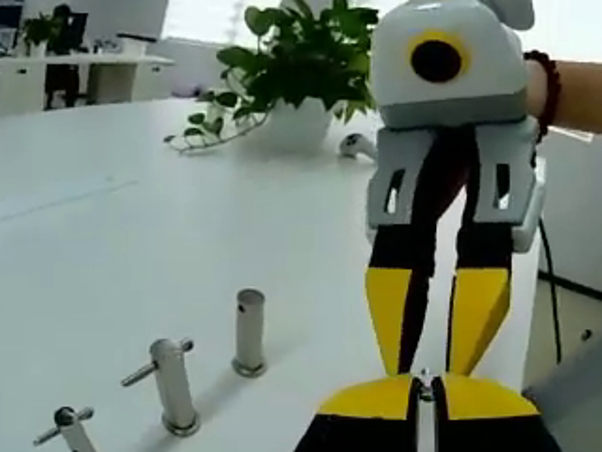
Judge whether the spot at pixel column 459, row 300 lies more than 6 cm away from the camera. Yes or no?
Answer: yes
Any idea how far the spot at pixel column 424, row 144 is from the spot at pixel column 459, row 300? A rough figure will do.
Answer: 8 cm
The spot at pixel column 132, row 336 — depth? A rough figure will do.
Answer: 30 cm
